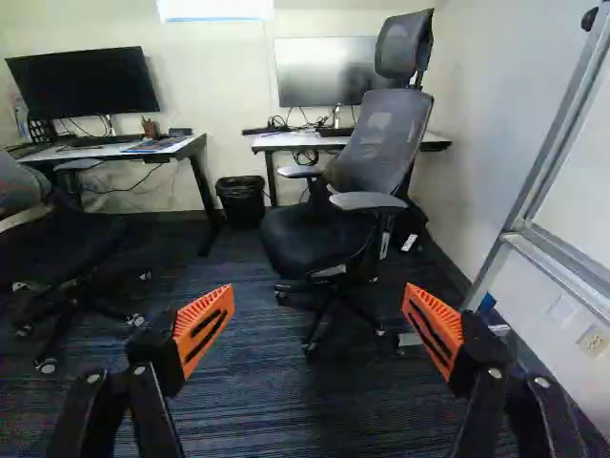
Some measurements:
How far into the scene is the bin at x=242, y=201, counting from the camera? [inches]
72.9in
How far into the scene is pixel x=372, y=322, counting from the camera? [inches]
44.6in
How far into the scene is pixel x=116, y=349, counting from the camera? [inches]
42.6in
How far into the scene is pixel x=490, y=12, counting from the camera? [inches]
41.4in
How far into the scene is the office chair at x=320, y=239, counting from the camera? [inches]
35.9in
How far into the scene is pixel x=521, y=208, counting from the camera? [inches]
26.3in
